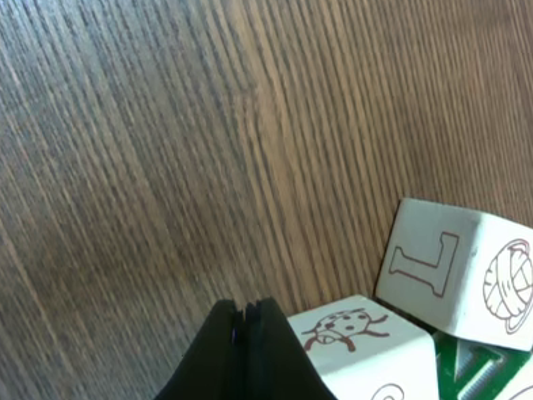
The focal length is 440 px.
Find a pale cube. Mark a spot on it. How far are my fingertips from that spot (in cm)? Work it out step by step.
Where the fingertips would meet: pixel (244, 324), depth ≈ 9.5 cm
Pale cube: pixel (469, 262), depth ≈ 10.2 cm
Forward = object depth − fingertip depth = 10.2 − 9.5 = 0.7 cm
Right of the fingertips ≈ 5.2 cm
Down from the fingertips ≈ -1.2 cm
Distance = √(forward² + right² + down²) = √(0.7² + 5.2² + (-1.2)²) = 5.4 cm
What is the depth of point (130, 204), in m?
0.101
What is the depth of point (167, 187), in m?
0.104
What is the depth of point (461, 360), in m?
0.118
